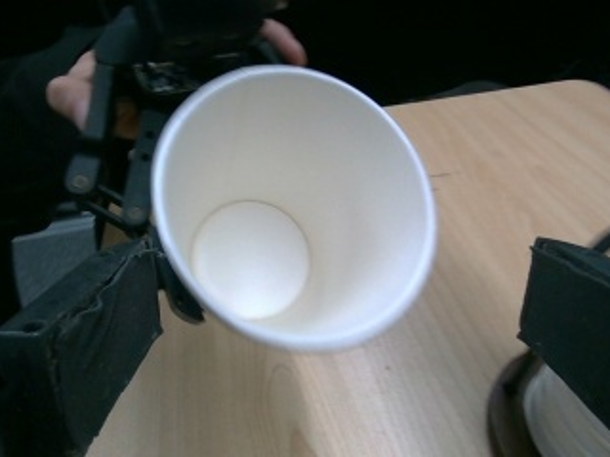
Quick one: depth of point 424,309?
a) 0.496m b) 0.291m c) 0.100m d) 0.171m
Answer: b
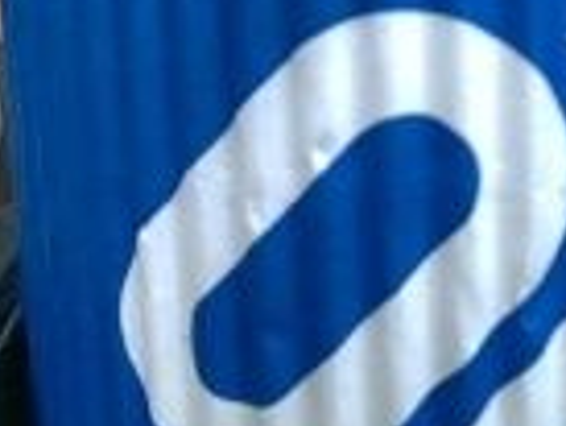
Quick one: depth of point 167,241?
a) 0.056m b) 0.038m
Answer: a
